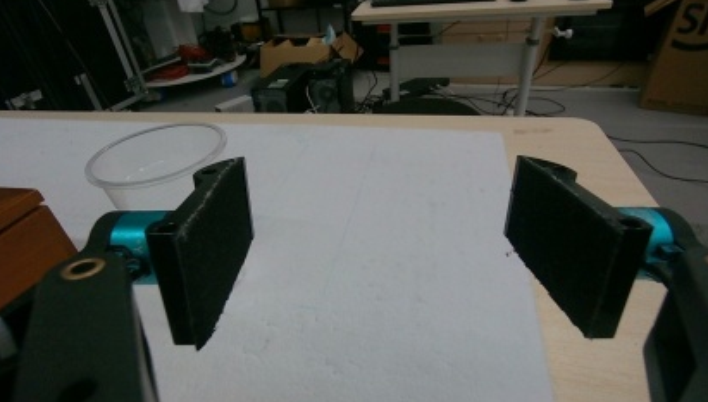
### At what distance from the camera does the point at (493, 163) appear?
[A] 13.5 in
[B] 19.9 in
A

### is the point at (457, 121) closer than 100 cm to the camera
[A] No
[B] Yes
B

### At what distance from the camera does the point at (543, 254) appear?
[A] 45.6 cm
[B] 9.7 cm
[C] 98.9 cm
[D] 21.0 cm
B

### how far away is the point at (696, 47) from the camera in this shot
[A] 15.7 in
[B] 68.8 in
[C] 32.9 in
B

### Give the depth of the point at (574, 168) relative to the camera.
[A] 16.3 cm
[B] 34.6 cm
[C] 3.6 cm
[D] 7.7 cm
B

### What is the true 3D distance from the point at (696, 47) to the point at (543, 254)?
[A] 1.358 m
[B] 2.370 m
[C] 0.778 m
B

